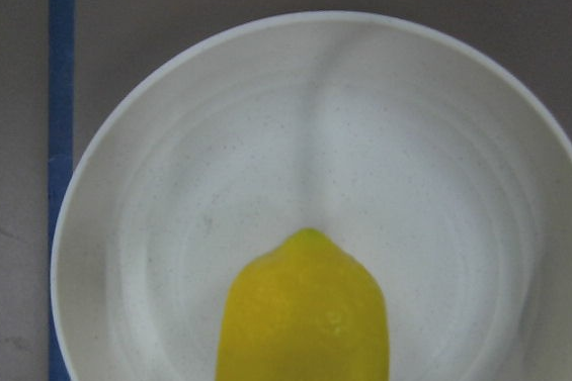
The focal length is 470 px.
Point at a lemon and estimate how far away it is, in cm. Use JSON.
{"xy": [302, 370], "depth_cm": 13.6}
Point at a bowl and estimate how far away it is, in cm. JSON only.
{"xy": [362, 127], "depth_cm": 17.6}
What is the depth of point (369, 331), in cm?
13.8
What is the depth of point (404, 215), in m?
0.183
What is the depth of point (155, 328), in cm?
19.4
